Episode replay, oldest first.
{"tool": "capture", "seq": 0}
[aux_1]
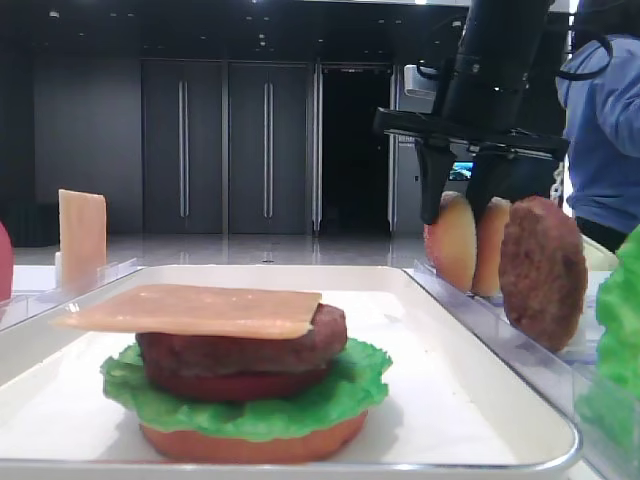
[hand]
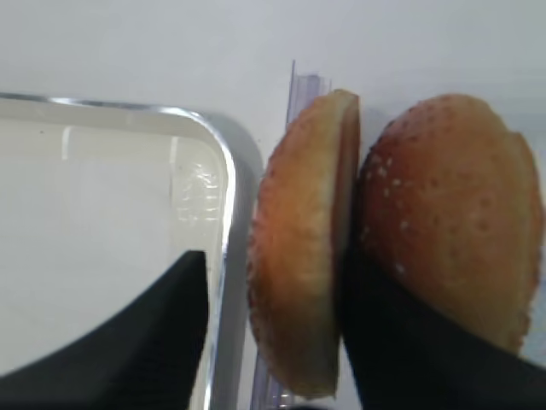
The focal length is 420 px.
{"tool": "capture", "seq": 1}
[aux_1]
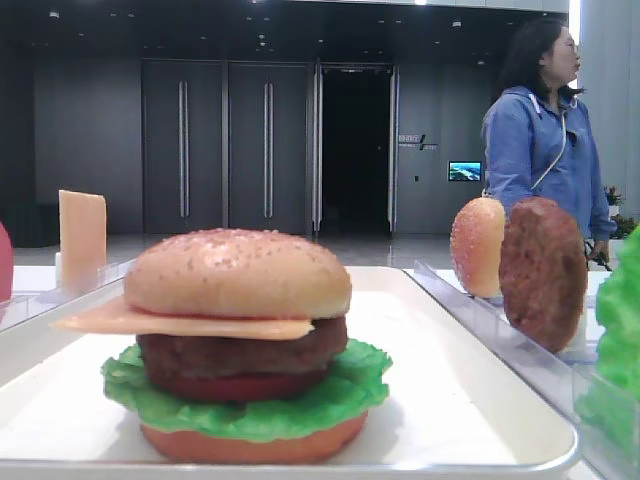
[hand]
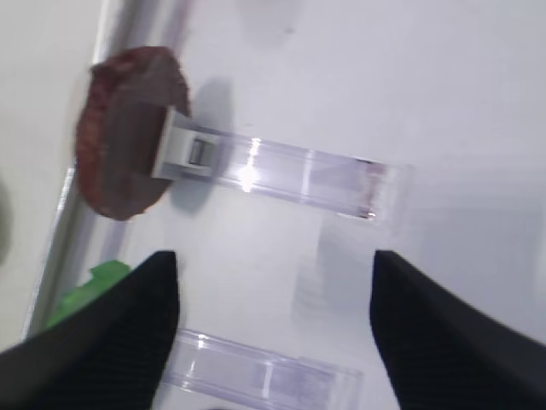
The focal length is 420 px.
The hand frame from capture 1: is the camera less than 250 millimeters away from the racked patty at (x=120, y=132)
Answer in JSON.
{"estimate": true}

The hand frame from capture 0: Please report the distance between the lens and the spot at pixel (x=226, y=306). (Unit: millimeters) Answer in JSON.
{"estimate_mm": 196}

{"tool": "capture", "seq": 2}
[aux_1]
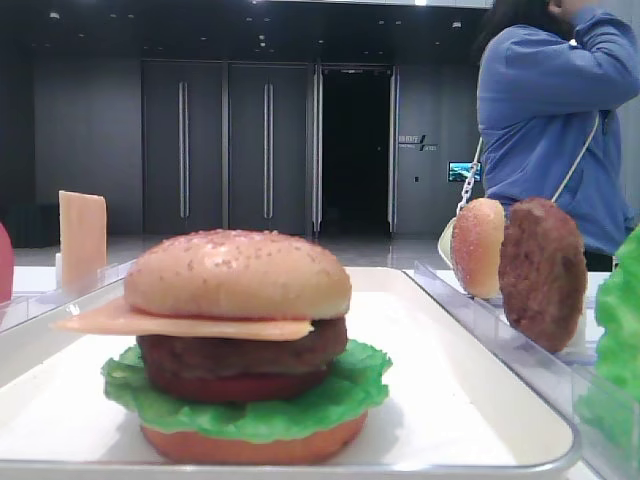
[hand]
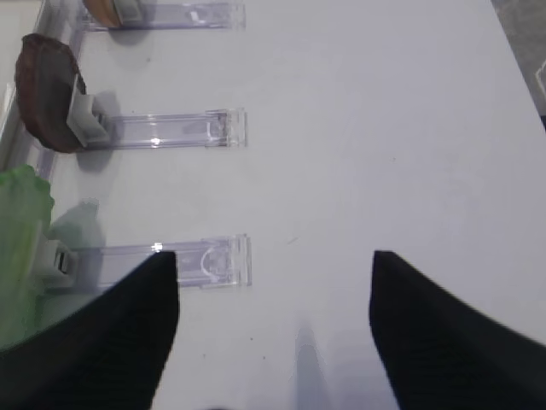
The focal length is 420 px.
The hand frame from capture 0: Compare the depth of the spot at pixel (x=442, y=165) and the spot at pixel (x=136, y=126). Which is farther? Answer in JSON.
{"estimate": "spot at pixel (x=136, y=126)"}

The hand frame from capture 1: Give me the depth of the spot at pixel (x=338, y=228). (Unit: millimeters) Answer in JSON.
{"estimate_mm": 251}

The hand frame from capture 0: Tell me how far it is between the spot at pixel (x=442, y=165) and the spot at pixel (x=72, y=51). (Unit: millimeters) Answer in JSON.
{"estimate_mm": 184}

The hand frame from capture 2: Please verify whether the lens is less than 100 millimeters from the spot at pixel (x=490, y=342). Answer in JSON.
{"estimate": true}

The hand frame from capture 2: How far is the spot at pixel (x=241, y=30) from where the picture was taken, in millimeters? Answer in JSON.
{"estimate_mm": 439}

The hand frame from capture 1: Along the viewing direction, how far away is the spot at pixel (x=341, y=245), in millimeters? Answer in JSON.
{"estimate_mm": 250}

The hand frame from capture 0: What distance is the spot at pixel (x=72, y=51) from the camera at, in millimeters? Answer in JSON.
{"estimate_mm": 204}

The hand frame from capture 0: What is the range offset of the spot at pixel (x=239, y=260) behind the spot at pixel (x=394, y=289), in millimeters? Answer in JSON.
{"estimate_mm": 102}

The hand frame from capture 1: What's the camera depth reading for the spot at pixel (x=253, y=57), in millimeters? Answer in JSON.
{"estimate_mm": 265}

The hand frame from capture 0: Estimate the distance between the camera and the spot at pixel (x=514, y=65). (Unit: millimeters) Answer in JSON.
{"estimate_mm": 179}

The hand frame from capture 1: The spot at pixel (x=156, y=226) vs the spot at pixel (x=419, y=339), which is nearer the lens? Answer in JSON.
{"estimate": "spot at pixel (x=419, y=339)"}

